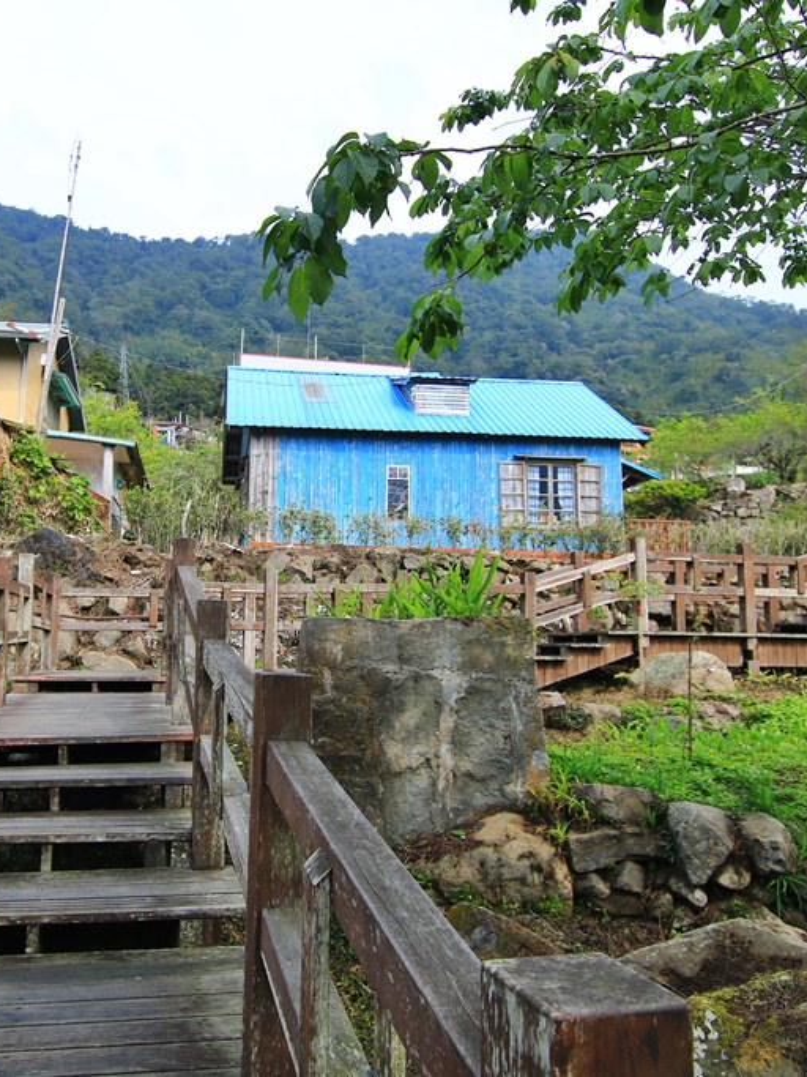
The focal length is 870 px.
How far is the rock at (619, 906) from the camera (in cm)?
505.1
